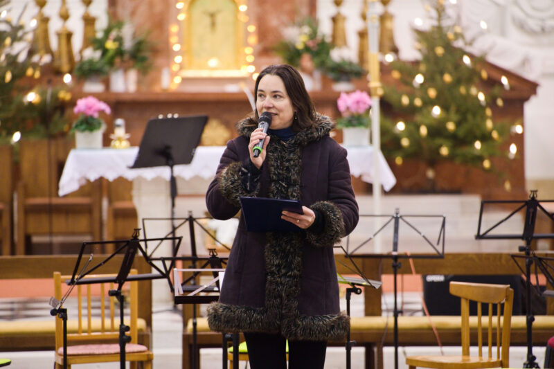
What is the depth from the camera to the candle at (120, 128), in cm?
1450.0
